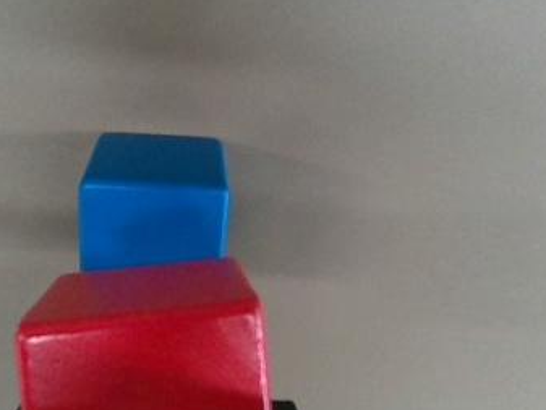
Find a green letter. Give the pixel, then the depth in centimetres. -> I can't spot any green letter.
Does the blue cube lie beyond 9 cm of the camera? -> Yes.
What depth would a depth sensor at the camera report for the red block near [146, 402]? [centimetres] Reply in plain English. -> Somewhere near 12.7 cm.
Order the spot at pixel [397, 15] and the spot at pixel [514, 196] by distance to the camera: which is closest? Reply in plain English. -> The spot at pixel [397, 15], I think.
